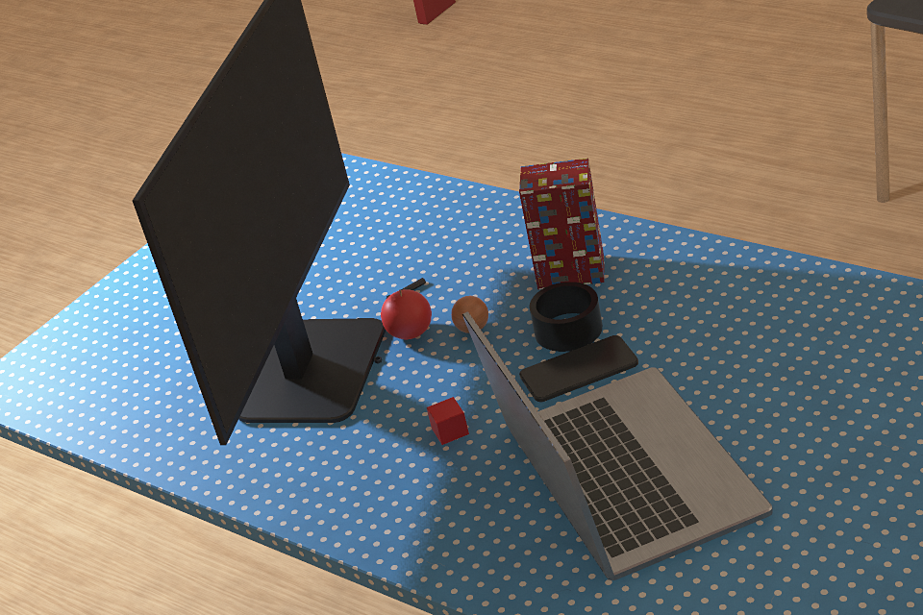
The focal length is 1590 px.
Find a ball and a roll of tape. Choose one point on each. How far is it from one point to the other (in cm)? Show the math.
Ball: pixel (474, 308), depth ≈ 219.3 cm
Roll of tape: pixel (568, 328), depth ≈ 213.0 cm
Offset in the image plane ≈ 12.8 cm
Depth offset = 219.3 − 213.0 = 6.3 cm
Straight-line distance = √(offset in the image plane² + depth offset²) = √(12.8² + 6.3²) = 14.3 cm
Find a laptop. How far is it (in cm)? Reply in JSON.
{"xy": [628, 466], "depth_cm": 192.9}
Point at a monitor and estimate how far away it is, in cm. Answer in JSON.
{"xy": [257, 234], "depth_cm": 203.0}
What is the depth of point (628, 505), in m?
1.874
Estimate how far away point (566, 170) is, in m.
2.205
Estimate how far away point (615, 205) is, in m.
3.640
